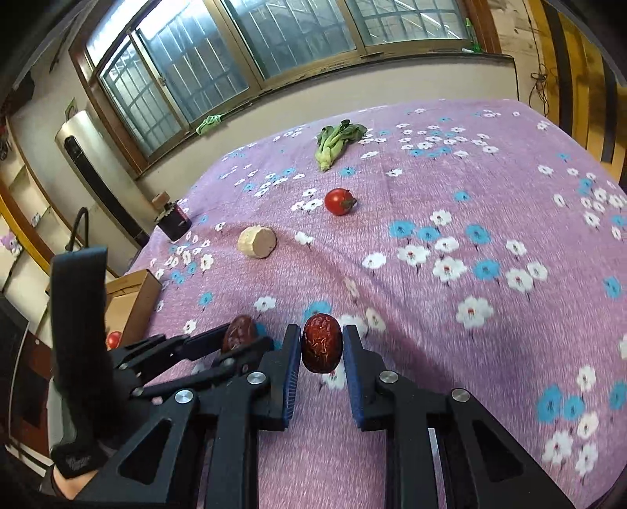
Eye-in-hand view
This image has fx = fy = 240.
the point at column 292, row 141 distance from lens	50.2 centimeters
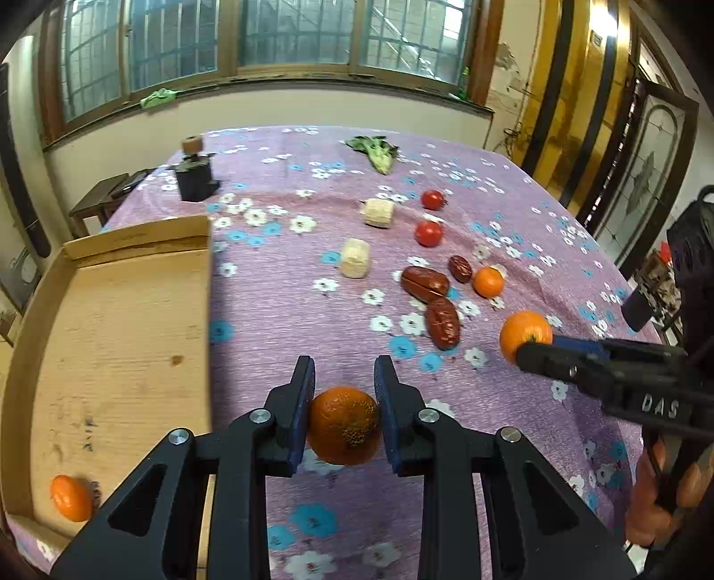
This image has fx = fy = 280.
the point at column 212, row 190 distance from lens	34.3 centimeters
